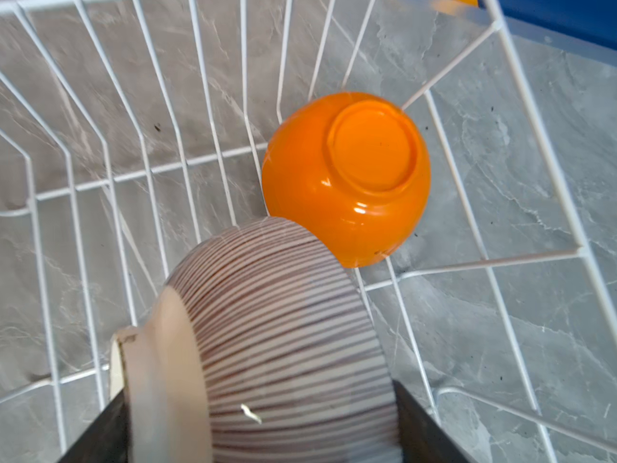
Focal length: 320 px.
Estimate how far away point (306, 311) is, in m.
0.080
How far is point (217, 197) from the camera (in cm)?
25.1
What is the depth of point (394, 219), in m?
0.186
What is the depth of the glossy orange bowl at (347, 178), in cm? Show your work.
Real span: about 10.3 cm
Edges: (281, 124), (419, 221)
Span in pixels = sqrt((419 - 281)^2 + (221 - 124)^2) = 169 px
Distance = focal length * real span / span in pixels = 320 * 10.3 / 169 = 19.5 cm
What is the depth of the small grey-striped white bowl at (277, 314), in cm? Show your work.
Real span: about 6.4 cm
Edges: (125, 371), (386, 361)
Span in pixels = sqrt((386 - 125)^2 + (371 - 361)^2) = 261 px
Distance = focal length * real span / span in pixels = 320 * 6.4 / 261 = 7.8 cm
